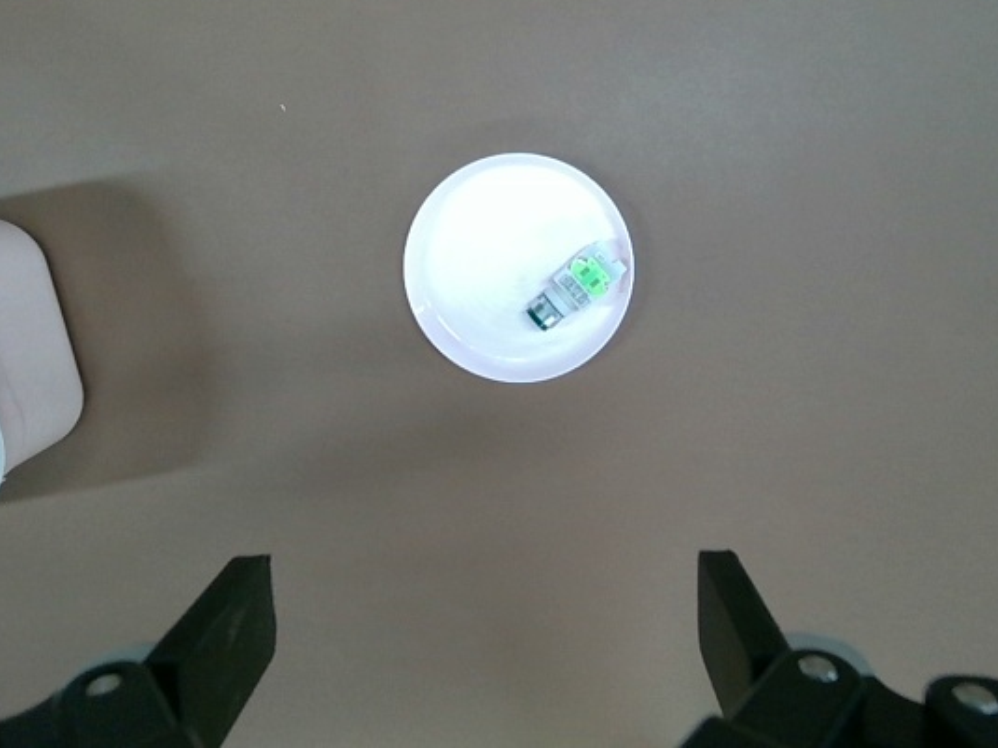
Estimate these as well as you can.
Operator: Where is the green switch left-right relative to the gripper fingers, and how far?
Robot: 4.8 centimetres right
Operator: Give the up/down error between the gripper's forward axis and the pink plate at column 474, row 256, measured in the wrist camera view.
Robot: 4.8 centimetres up
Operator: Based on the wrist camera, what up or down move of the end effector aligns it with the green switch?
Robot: 2.6 centimetres up
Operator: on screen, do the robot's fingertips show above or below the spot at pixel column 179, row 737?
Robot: above
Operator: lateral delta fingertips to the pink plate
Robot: 3.3 centimetres left
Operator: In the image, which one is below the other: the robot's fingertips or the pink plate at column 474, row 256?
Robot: the robot's fingertips
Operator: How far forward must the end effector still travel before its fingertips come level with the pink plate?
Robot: 43.3 centimetres
